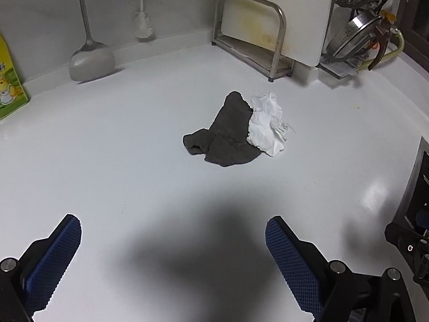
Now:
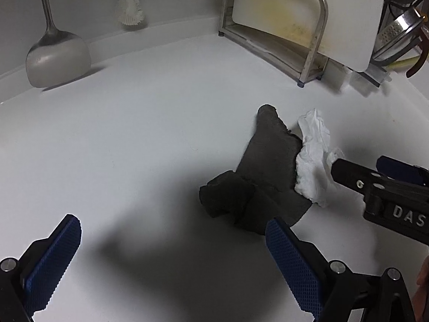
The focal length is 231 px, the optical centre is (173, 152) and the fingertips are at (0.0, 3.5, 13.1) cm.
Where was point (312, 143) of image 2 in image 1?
[261, 113]
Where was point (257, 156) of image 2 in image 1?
[223, 121]
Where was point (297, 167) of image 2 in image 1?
[248, 127]
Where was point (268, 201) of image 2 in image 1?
[228, 145]
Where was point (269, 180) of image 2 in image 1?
[230, 135]
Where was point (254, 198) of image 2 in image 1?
[216, 141]
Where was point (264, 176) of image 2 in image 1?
[227, 132]
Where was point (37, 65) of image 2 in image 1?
[77, 64]
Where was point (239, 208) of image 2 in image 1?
[206, 146]
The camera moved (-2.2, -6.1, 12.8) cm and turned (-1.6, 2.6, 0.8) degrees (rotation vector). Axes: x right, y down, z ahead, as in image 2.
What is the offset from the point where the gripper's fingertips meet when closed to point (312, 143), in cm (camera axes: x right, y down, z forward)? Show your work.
Match in image 1: (261, 113)
Lens distortion: too large to triangulate
Estimated depth ~ 19.8 cm
Right of the camera ~ 13.6 cm
Down from the camera ~ -0.8 cm
Offset = (right, down, depth) - fingertips = (13.6, -0.8, 19.8) - (0.0, 3.5, 13.1) = (13.6, -4.3, 6.7) cm
Between the fingers? no
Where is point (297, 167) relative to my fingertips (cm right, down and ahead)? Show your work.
Match in image 1: (248, 127)
Lens distortion: too large to triangulate
Estimated depth ~ 19.6 cm
Right of the camera ~ 11.7 cm
Down from the camera ~ 1.4 cm
Offset = (right, down, depth) - fingertips = (11.7, 1.4, 19.6) - (0.0, 3.5, 13.1) = (11.7, -2.1, 6.5) cm
Between the fingers? no
